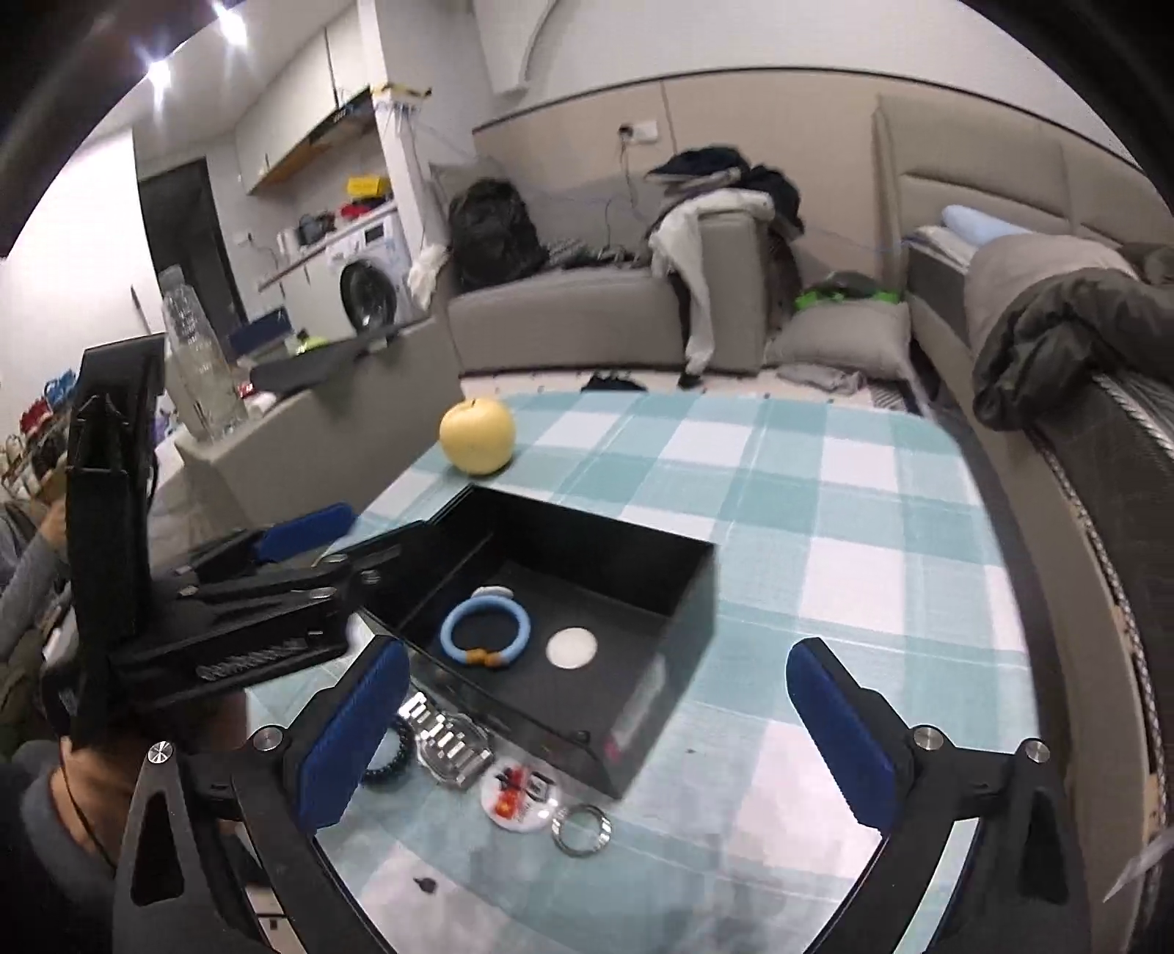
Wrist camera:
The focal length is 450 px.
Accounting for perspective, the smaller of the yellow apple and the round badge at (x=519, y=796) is the round badge.
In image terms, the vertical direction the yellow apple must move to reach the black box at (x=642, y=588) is down.
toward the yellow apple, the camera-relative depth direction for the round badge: farther
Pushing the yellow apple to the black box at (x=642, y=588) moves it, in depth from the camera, closer
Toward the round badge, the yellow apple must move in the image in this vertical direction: down.
